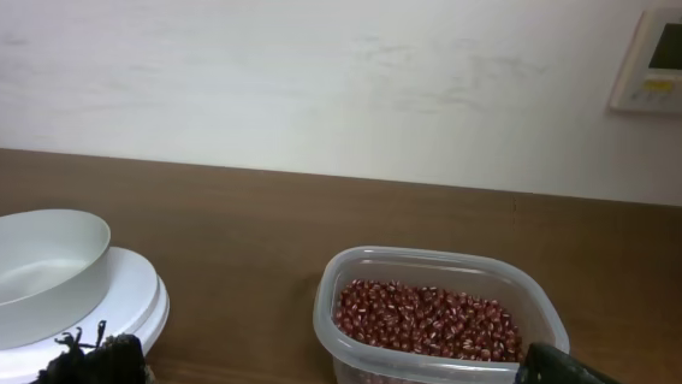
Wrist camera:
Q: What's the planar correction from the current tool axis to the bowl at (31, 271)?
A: Left by 9.8 inches / down by 4.0 inches.
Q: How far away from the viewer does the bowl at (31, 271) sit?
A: 12.4 inches.
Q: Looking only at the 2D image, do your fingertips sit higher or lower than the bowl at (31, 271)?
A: Lower.
